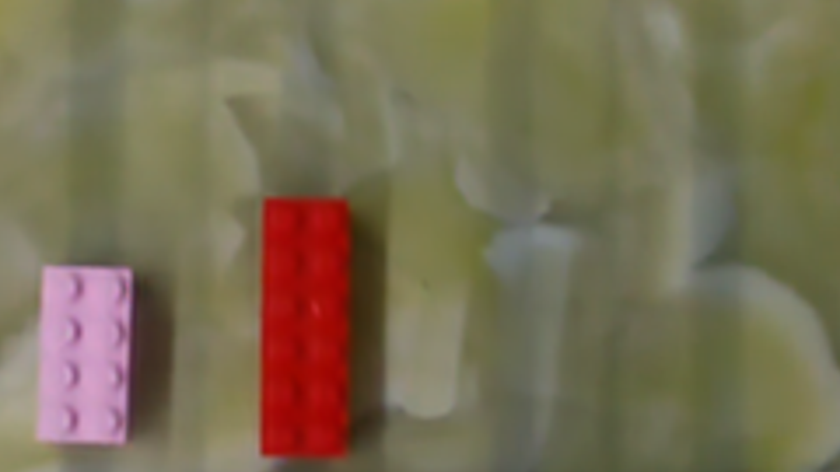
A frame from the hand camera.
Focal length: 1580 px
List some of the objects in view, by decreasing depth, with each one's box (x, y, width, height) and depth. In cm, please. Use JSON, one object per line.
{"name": "red lego brick", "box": [262, 199, 88, 259], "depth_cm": 28.4}
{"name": "pink lego brick", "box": [38, 266, 95, 182], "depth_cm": 28.1}

